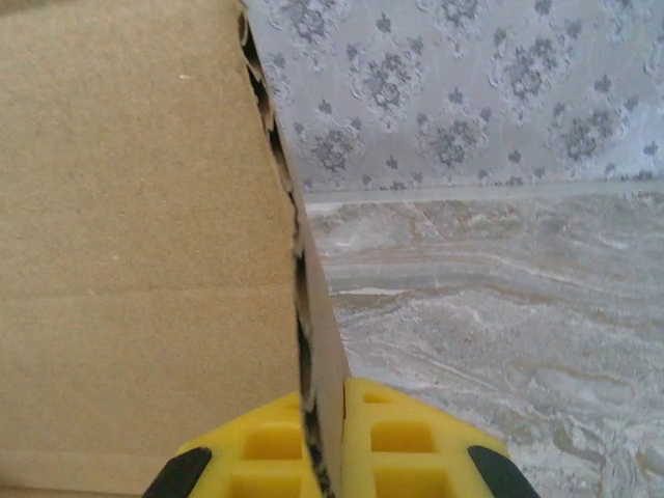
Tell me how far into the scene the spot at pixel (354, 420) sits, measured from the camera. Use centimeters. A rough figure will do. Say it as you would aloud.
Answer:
seven centimetres
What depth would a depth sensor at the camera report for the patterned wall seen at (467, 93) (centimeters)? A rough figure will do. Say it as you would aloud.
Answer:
thirty-five centimetres
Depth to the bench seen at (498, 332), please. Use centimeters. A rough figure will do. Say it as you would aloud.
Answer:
twenty-eight centimetres
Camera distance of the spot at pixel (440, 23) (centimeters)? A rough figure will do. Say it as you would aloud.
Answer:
thirty-one centimetres
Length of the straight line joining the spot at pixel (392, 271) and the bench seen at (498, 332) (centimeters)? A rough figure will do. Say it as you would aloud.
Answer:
nine centimetres
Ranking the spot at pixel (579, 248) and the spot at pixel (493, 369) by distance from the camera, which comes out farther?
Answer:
the spot at pixel (579, 248)
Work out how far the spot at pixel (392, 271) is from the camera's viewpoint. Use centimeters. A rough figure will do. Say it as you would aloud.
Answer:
thirty-three centimetres
